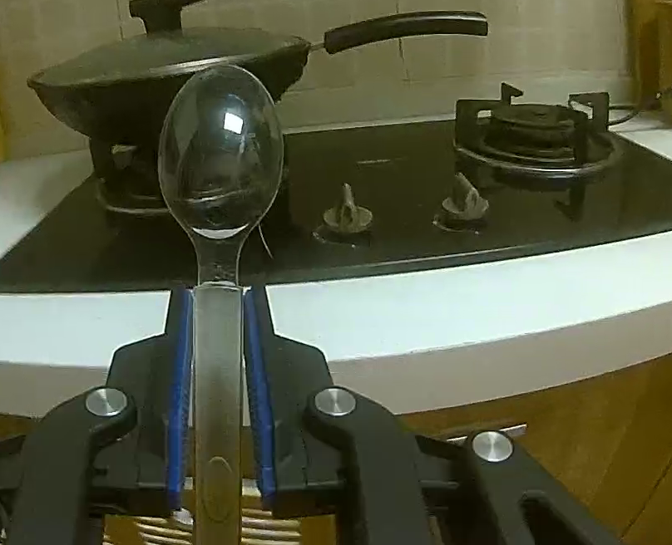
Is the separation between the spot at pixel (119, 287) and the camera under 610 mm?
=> Yes
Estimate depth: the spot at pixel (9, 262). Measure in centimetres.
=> 38.6 cm
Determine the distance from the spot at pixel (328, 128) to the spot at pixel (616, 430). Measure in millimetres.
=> 583 mm
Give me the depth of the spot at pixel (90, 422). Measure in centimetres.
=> 7.2 cm
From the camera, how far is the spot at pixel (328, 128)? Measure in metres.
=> 0.760 m
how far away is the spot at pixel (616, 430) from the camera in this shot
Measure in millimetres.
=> 386 mm
